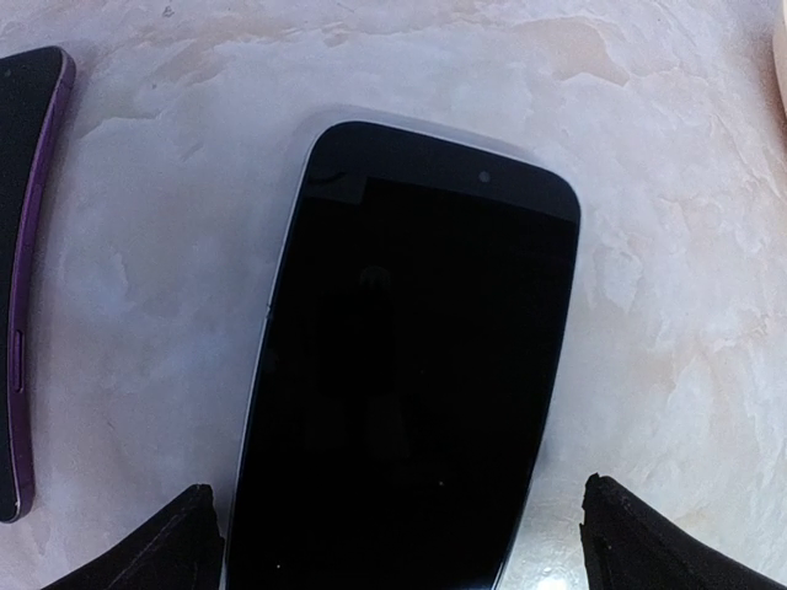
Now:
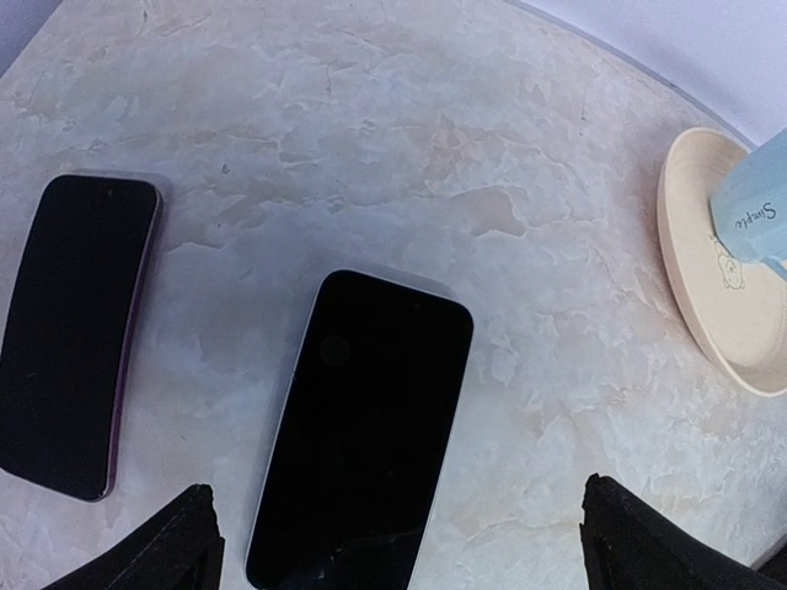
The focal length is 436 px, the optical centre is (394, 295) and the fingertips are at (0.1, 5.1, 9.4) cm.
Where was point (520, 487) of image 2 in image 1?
[643, 470]
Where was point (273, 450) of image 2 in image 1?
[244, 441]
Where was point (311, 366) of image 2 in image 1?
[299, 294]
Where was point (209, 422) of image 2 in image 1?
[146, 399]
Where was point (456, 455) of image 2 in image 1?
[555, 430]
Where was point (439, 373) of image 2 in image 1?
[532, 292]
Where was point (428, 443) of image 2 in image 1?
[516, 411]
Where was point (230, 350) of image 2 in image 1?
[170, 278]
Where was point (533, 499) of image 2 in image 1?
[657, 486]
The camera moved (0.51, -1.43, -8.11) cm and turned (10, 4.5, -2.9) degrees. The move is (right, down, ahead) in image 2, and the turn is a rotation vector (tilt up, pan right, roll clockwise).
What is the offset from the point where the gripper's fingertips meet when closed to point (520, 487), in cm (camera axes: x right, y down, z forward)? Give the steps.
In image 1: (643, 470)
Lens distortion: too large to triangulate
Depth: about 18.7 cm
Right of the camera: about 6.0 cm
Down from the camera: about 9.1 cm
Offset = (right, down, depth) - fingertips = (6.0, 9.1, 18.7) - (0.1, 5.1, 9.4) = (5.9, 4.0, 9.3) cm
Between the fingers? no
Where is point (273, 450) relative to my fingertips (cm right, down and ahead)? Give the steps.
In image 1: (244, 441)
Lens distortion: large, but it mostly cancels out here
Without the rotation = (244, 441) rotated by (-10, -4.5, 2.9) degrees = (181, 529)
Parallax in x = 181 - 273 = -92 px
Pixels from centre = 181 - 394 = -213 px
Depth = (focal length * move right - pixels from centre * move ahead) / parallax = (436 * 0.51 - (-213) * (-8.11)) / (-92) = (222.36 - 1727.43) / (-92) = -1505.07 / (-92) = 16.4 cm
Right of the camera: about -4.9 cm
Down from the camera: about 6.3 cm
Offset = (right, down, depth) - fingertips = (-4.9, 6.3, 16.4) - (0.1, 5.1, 9.4) = (-5.0, 1.2, 7.0) cm
Between the fingers? no
